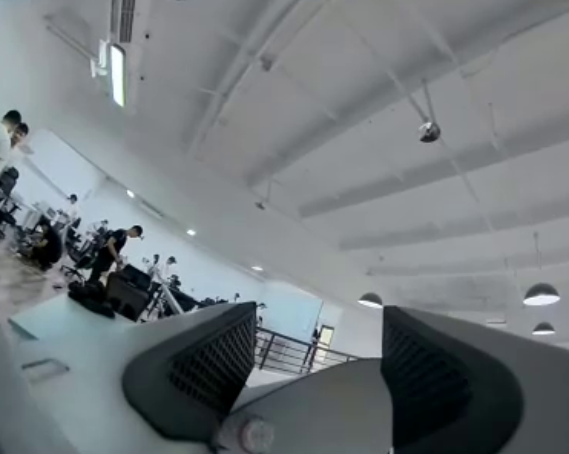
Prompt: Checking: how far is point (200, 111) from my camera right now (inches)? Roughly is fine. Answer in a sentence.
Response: Point (200, 111) appears at a camera distance of 152 in.

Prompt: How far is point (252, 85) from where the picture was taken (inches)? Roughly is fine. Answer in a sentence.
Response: Point (252, 85) sits 120 in from the camera.

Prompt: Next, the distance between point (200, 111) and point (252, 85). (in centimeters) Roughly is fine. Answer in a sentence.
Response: The actual distance between point (200, 111) and point (252, 85) is close to 136 cm.

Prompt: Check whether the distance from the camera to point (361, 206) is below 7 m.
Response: Yes.

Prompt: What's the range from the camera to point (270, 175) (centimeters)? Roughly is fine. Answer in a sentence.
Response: Looking through the camera, point (270, 175) is about 479 cm away.

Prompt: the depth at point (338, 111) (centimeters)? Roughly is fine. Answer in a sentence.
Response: Point (338, 111) is at a depth of 305 cm.

